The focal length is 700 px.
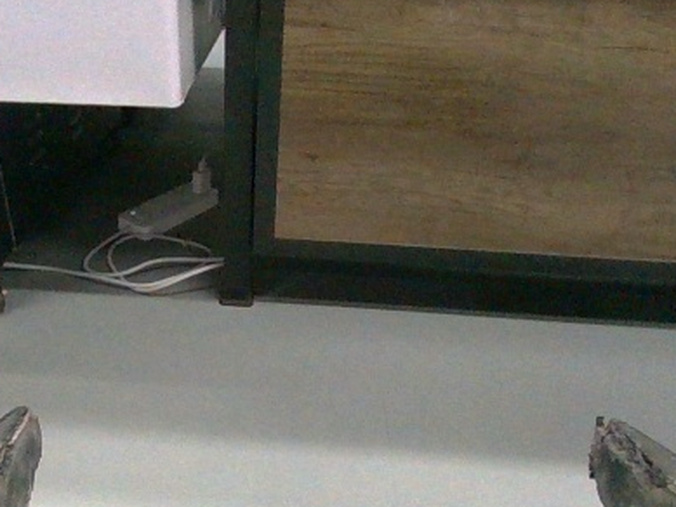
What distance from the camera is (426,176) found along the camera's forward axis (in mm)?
940

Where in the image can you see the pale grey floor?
(306, 355)

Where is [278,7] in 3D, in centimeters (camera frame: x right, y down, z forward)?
(-7.1, -29.0, 83.2)

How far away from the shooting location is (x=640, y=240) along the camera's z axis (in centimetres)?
100.0

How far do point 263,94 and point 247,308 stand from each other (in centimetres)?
33.5

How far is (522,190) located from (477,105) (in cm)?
13.5

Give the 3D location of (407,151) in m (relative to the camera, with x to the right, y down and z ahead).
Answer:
(0.087, -0.130, 0.921)

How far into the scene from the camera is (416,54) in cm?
86.3

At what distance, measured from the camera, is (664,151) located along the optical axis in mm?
931

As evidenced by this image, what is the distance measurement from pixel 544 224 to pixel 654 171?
14.6cm

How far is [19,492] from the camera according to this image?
8.7 centimetres

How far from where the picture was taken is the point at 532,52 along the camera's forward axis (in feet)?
2.839

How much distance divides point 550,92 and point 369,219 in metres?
0.272

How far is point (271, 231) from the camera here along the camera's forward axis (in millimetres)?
980

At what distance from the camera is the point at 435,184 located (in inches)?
37.22
